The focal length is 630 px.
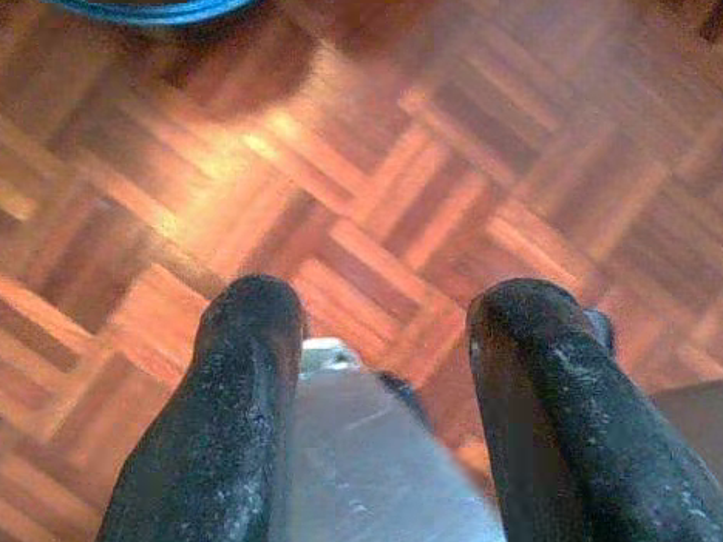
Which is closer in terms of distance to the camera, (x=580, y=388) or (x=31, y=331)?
(x=580, y=388)

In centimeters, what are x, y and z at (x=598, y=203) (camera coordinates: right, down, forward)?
(24.9, -7.1, 66.4)

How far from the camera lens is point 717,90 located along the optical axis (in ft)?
2.199

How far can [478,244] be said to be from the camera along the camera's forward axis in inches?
25.68

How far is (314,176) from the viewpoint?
0.633 m

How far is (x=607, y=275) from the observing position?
66.9 cm

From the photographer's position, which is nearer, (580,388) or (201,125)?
(580,388)

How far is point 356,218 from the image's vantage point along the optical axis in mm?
639

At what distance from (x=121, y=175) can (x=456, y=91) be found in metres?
0.350

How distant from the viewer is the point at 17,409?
61.7 centimetres

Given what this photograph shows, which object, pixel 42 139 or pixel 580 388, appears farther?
pixel 42 139

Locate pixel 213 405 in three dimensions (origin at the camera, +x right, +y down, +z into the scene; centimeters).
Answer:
(-1.5, 1.4, 6.3)

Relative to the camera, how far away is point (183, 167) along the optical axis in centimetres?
62.0

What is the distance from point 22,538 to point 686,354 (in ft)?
2.373

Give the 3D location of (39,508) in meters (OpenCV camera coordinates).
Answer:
(-0.329, 0.243, 0.621)

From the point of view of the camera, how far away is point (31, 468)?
619 millimetres

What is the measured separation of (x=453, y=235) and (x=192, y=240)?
266mm

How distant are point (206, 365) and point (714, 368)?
2.418ft

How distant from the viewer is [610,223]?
0.666 meters

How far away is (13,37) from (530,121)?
527 millimetres

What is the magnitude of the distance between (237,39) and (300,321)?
1.929 ft
